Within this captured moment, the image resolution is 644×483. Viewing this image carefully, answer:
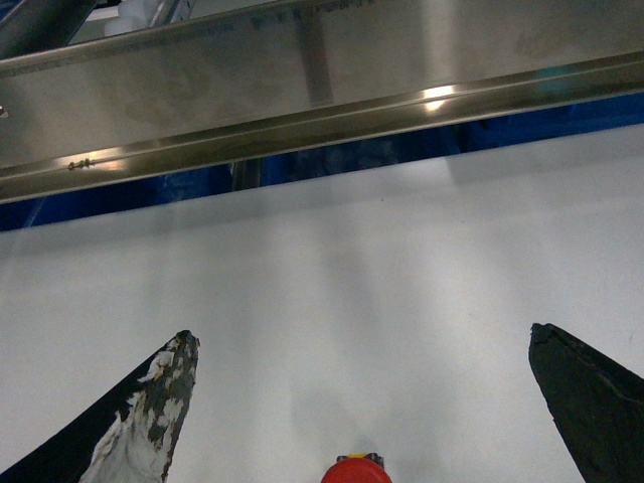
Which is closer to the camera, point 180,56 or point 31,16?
point 180,56

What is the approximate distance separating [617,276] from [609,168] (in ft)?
0.33

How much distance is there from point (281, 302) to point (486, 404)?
6.41 inches

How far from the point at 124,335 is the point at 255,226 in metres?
0.14

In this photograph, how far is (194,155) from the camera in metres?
0.29

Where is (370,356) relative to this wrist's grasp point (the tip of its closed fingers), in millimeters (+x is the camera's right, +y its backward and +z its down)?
(18, -190, 55)

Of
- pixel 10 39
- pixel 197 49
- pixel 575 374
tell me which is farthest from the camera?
pixel 10 39

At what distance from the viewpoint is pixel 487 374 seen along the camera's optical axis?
10.76 inches

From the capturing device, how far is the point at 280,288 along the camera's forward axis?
0.33 metres

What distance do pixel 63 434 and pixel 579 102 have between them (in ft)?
1.06

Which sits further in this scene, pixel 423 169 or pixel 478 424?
pixel 423 169

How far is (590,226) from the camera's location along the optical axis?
31.7 cm

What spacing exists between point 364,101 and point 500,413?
0.724 ft

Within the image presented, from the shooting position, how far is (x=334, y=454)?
0.857ft

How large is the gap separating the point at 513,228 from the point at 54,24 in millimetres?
397

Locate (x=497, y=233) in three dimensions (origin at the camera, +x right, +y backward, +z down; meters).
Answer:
(0.130, -0.324, -0.011)

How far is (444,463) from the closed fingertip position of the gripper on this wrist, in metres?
0.20

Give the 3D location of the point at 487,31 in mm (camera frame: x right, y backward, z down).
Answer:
(88, -233, -124)

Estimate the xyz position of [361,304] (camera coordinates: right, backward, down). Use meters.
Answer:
(0.021, -0.311, 0.043)

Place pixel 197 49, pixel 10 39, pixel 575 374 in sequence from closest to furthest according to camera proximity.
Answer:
1. pixel 575 374
2. pixel 197 49
3. pixel 10 39

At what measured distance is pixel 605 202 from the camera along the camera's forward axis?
0.33 m

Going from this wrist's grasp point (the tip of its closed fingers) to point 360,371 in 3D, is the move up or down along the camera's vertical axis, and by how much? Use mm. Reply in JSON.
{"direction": "down", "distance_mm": 65}

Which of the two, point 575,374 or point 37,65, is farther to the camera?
point 37,65

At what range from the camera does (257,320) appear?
0.32 metres

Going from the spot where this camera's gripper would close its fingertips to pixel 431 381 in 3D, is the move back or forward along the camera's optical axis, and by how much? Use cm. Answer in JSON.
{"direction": "forward", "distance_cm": 17.6}

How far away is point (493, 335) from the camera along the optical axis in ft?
0.94

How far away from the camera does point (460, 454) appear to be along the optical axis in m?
0.25
